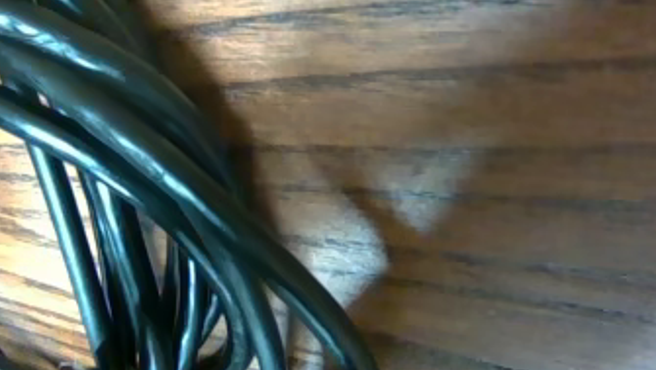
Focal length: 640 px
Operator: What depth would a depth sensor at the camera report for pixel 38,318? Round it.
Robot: I'd say 13 cm.
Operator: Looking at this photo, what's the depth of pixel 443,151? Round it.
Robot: Pixel 443,151 sits about 8 cm away.
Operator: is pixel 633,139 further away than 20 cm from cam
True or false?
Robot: False.
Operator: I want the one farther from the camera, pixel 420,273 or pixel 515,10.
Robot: Pixel 420,273 is deeper.
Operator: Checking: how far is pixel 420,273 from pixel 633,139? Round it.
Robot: I'd say 3 cm.
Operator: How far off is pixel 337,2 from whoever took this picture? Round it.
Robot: It's about 7 cm away.
